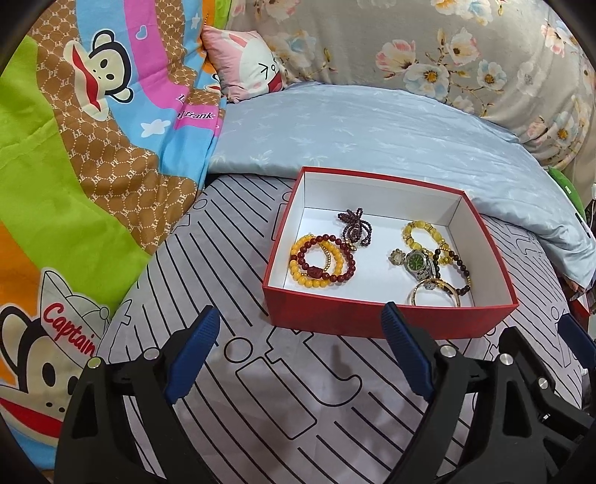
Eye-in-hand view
What distance is point 420,195 from the camera at?
26.8 cm
Please tell me whether the pale blue quilt near 372,131 or the grey line-patterned bed cover near 223,268 is farther from the camera.
The pale blue quilt
distance the pale blue quilt near 372,131 and the watch near 419,265
36.3 cm
Give me the difference in range between point 126,189 and the red box near 372,317, the first being farther.
11.9 cm
Point 239,363 is how far from the camera?
17.3 cm
depth from camera for the watch near 419,265
22.8 cm
Would point 243,136 be more than 90 cm from the camera in this shot?
Nope
the depth at point 388,367?
16.7 cm
